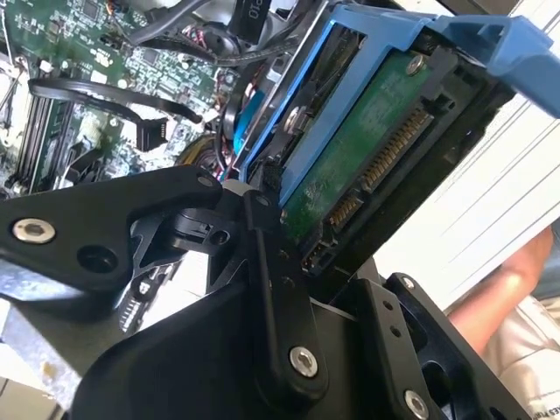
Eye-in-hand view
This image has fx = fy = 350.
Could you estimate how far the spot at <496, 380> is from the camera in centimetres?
About 9.0 cm
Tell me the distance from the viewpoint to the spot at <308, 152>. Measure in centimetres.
About 13.2 cm
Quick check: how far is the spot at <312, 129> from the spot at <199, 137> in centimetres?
About 17.6 cm
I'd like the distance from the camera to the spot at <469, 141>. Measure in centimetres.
About 8.5 cm
